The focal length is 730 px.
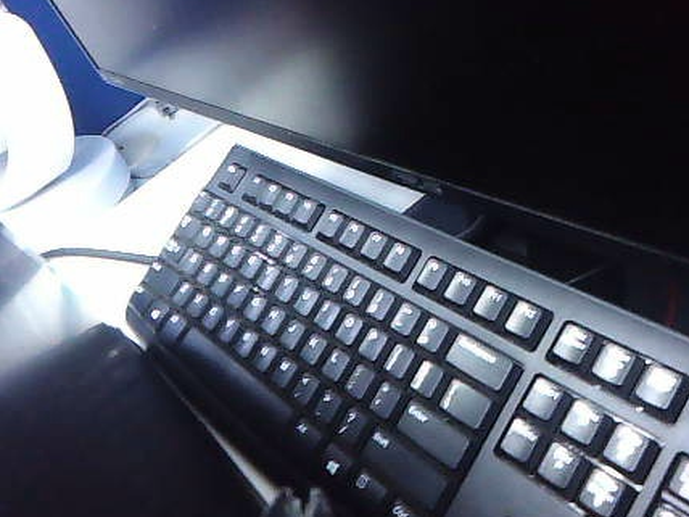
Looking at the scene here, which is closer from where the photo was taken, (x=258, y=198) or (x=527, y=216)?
(x=527, y=216)

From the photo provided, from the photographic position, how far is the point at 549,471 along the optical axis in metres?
0.30

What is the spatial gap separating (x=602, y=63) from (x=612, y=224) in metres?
0.07

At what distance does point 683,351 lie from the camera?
292 mm

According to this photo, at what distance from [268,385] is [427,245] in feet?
0.39

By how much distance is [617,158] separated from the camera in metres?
0.21

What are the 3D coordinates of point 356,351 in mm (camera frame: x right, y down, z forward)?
(6, 49, 391)

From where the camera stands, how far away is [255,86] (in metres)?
0.35

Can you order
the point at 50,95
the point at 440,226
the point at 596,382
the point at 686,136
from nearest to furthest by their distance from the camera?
the point at 686,136, the point at 596,382, the point at 440,226, the point at 50,95

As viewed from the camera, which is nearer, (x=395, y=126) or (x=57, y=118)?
(x=395, y=126)

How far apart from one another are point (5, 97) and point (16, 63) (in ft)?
0.10

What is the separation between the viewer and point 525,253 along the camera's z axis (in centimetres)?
36.2

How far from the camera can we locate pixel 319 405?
15.24 inches

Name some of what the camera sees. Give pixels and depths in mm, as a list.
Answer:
- separate black keyboard (488, 380): 335 mm
- larger black monitor (488, 24): 203 mm

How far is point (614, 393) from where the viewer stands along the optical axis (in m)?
0.30

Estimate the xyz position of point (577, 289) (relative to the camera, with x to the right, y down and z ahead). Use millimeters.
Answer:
(109, 14, 342)

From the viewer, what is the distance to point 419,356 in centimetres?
36.6

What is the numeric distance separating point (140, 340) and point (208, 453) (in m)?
0.13
